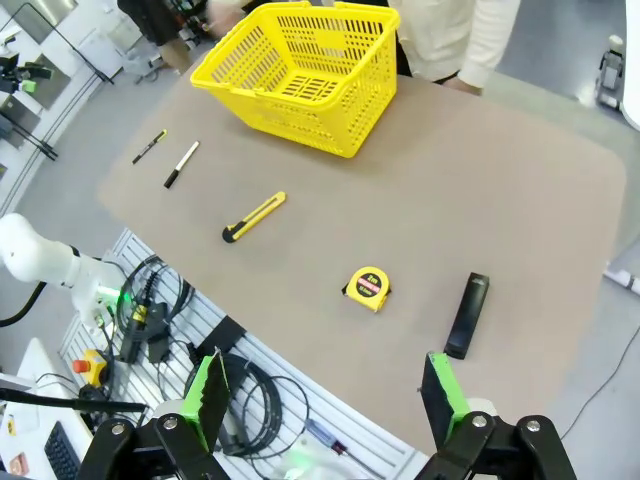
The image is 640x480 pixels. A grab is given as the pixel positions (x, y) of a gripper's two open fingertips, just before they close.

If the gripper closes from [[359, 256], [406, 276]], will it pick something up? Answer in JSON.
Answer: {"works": false, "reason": "slips"}

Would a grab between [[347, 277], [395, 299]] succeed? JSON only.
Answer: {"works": true}

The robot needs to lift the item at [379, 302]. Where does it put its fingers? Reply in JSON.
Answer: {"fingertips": [[346, 304], [390, 271]]}

